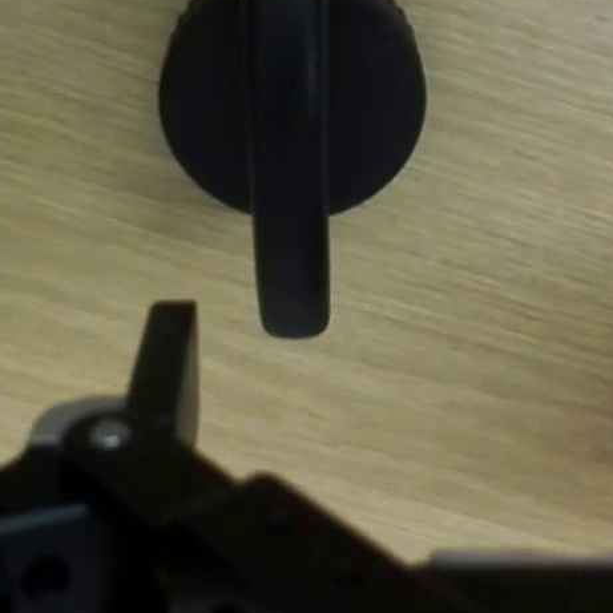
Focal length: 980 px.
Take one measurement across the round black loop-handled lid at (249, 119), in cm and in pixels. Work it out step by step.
Real size ≈ 6.3 cm
Endpoints: (160, 75), (384, 186)
Size in pixels = √((384 − 160)² + (186 − 75)²) = 250 px
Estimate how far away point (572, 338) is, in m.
0.31
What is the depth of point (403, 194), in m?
0.28
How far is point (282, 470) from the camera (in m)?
0.34
